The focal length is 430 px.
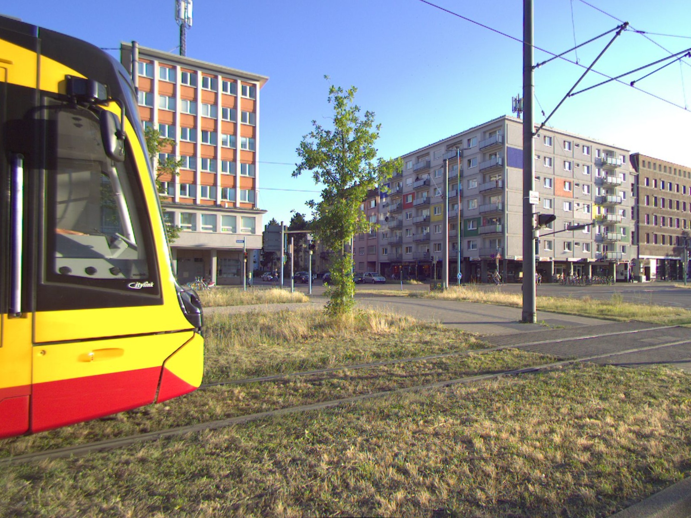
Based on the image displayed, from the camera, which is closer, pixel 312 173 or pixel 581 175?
pixel 312 173

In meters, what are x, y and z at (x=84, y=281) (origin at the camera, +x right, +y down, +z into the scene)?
(-2.04, 0.17, 3.41)

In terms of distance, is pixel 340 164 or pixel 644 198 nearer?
pixel 340 164

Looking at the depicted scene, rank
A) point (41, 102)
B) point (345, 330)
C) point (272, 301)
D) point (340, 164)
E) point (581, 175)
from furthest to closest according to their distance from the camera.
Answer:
1. point (581, 175)
2. point (272, 301)
3. point (340, 164)
4. point (345, 330)
5. point (41, 102)

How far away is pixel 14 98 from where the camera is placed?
3299 mm

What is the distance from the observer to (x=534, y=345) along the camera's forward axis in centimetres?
818

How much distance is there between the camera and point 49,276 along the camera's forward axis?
3262mm

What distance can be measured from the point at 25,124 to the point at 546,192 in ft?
206

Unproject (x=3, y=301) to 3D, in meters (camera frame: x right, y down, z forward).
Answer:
(-2.41, 0.29, 3.08)

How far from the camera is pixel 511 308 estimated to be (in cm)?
1420

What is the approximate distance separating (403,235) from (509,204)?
2177cm

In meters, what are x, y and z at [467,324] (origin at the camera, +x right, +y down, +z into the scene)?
(3.08, 1.59, 10.58)

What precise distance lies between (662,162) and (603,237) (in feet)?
76.4

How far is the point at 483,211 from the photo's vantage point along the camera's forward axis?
188 feet

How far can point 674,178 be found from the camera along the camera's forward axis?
74.1m

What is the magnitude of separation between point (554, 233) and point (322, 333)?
192 feet

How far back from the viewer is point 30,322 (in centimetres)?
318

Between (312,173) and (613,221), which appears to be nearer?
(312,173)

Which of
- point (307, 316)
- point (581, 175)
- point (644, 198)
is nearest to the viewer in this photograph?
point (307, 316)

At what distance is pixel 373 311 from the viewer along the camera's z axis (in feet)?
39.7

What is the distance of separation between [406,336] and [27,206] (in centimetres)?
671

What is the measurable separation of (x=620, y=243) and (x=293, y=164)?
73538 millimetres

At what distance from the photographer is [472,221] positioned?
59.6 meters
